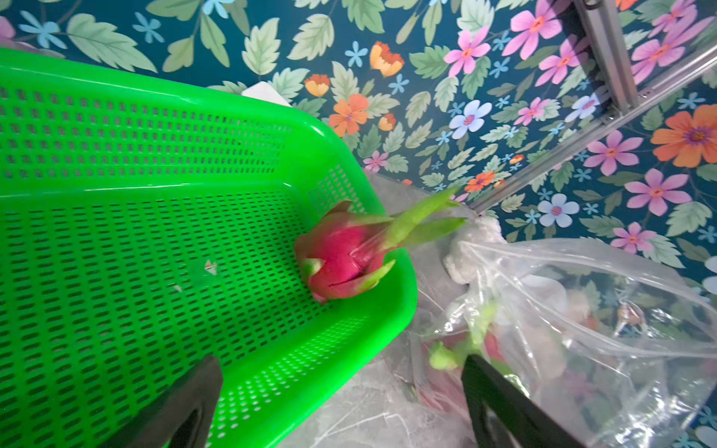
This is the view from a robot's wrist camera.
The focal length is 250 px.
[request] I want to know how far the spot at column 299, row 94 is from the camera.
a. 1280mm
b. 401mm
c. 2285mm
d. 717mm
[reply] b
[request] hey which is further back, the spot at column 99, row 355 or the spot at column 431, row 86
a. the spot at column 99, row 355
b. the spot at column 431, row 86
[reply] b
[request] Is the spot at column 368, row 34 less than 200mm away from where the picture was taken?
a. Yes
b. No
[reply] b
[request] how much deeper in the frame is the spot at column 521, row 146 than the spot at column 303, row 141
a. 654mm
b. 310mm
c. 2915mm
d. 1381mm
[reply] b
[request] Where along the depth axis is the spot at column 310, row 313, counting from the camera?
a. 298mm
b. 181mm
[reply] a
